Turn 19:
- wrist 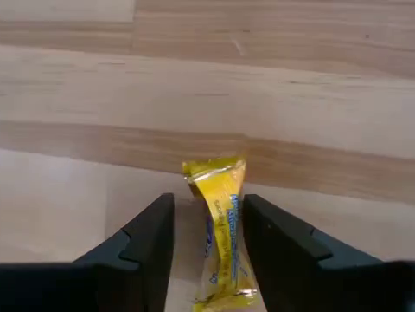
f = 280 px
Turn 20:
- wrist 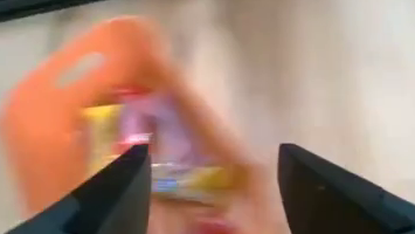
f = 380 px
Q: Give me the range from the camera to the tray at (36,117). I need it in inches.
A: Roughly 8.9 in.
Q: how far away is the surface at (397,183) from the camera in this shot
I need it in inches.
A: Around 7.9 in.
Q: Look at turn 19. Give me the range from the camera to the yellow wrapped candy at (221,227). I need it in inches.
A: Approximately 3.5 in.
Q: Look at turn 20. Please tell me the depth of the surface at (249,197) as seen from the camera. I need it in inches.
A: Close to 8.5 in.
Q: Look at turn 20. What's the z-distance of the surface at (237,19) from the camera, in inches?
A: Looks like 10.8 in.
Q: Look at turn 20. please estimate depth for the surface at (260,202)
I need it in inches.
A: It's about 8.4 in away.
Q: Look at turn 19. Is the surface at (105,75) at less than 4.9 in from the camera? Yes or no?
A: yes
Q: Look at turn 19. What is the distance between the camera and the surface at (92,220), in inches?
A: Approximately 4.0 in.
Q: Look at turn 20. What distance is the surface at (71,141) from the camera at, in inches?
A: Looks like 9.6 in.
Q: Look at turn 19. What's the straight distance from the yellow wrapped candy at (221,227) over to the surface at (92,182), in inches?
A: Estimated: 2.0 in.
